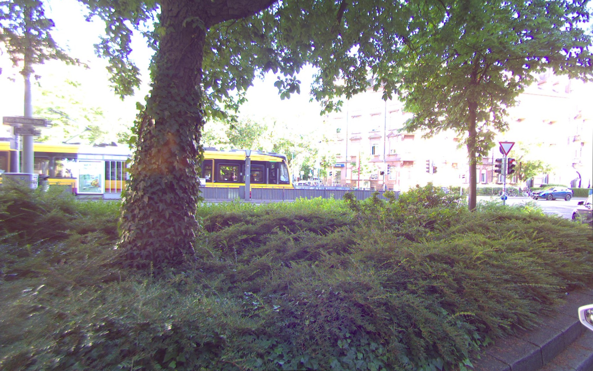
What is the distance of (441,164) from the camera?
45.6 metres

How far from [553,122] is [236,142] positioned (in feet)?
169

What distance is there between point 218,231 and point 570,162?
65824mm

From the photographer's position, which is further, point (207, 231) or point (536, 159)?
point (536, 159)

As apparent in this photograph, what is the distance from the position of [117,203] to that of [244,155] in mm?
18615

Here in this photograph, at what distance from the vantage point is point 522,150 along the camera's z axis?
4261cm

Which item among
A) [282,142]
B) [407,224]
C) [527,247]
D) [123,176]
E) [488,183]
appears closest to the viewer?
[123,176]

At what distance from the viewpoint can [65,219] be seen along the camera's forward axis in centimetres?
514

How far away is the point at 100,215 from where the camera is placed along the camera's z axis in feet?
15.8

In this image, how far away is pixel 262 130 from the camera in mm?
34513

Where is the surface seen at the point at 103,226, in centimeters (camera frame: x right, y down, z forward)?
(-303, 58, 470)

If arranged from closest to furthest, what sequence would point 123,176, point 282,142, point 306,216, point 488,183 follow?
point 123,176 → point 306,216 → point 282,142 → point 488,183

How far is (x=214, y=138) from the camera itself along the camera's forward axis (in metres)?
36.1

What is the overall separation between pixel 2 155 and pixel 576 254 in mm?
26162

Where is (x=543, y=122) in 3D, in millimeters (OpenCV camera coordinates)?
(39929, -10206, 49702)

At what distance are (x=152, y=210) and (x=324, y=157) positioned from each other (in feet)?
148

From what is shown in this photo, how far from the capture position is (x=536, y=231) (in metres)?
5.08

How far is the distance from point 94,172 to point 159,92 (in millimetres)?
17555

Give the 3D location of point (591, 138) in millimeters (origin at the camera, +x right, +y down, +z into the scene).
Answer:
(50159, -8098, 52167)

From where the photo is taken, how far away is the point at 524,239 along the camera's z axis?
4474 mm

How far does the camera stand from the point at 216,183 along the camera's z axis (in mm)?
21146

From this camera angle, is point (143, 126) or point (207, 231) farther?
point (207, 231)

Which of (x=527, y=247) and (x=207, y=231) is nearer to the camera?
(x=527, y=247)
